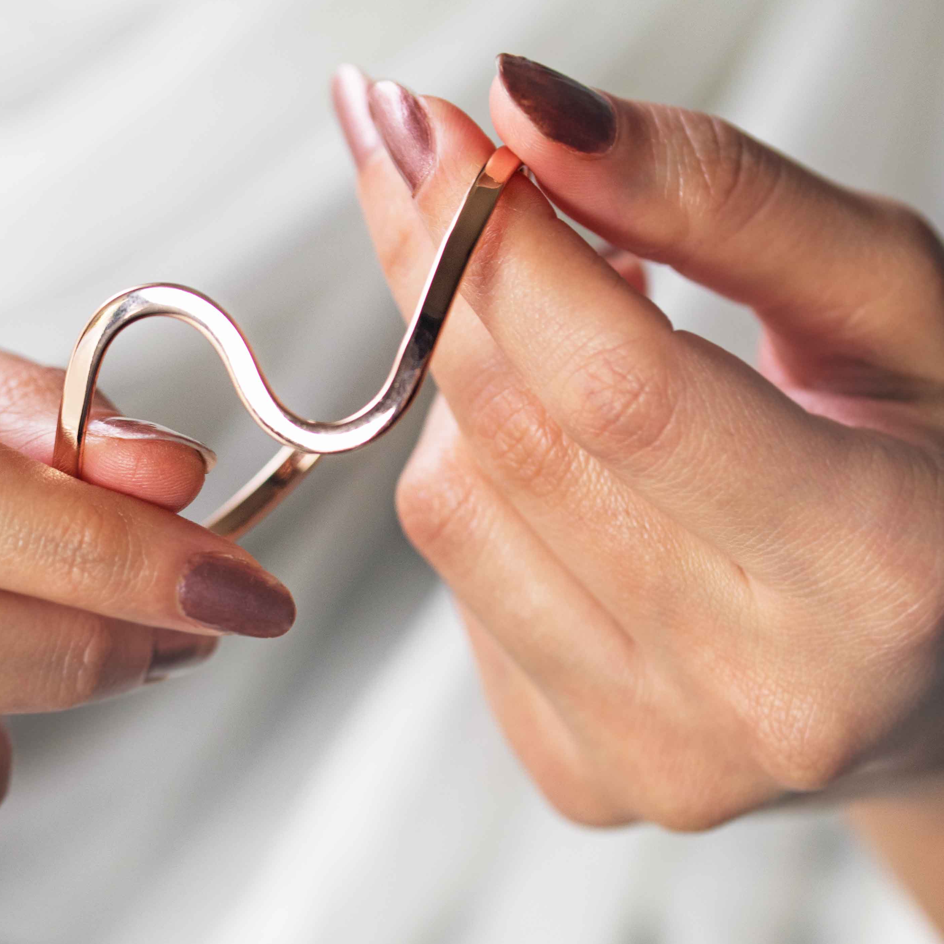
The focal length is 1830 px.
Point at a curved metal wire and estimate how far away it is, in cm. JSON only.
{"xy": [253, 377], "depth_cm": 21.1}
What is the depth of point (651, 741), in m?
0.233
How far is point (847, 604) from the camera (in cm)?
20.5
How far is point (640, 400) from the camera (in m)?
0.192
